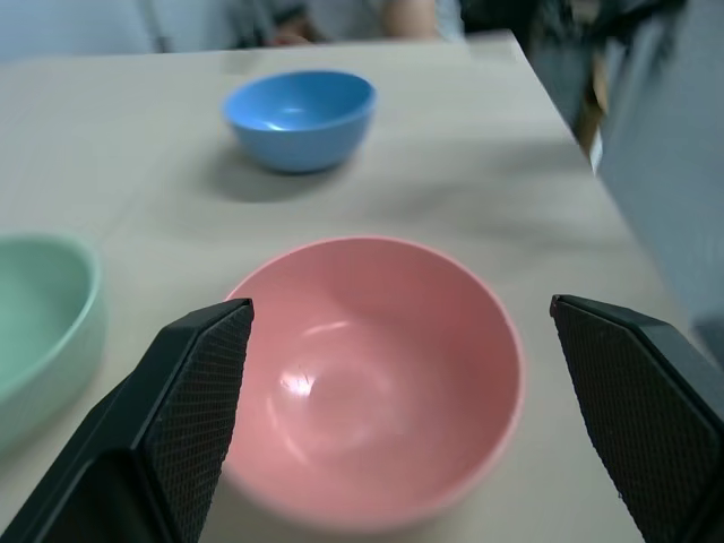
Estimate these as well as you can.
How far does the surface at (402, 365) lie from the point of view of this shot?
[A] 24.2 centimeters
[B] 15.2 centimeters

[A]

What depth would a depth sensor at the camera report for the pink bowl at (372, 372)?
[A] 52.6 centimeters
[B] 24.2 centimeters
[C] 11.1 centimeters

[B]

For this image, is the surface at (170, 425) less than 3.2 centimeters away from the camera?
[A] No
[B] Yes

[A]

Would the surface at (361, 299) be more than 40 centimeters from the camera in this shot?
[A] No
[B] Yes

[A]

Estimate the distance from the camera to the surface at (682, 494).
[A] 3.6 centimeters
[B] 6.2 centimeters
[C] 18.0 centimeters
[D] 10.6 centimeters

[B]

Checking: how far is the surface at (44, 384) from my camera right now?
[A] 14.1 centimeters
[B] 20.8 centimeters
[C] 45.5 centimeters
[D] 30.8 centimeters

[B]

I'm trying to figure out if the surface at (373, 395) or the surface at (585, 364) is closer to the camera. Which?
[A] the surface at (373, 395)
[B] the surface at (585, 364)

[B]

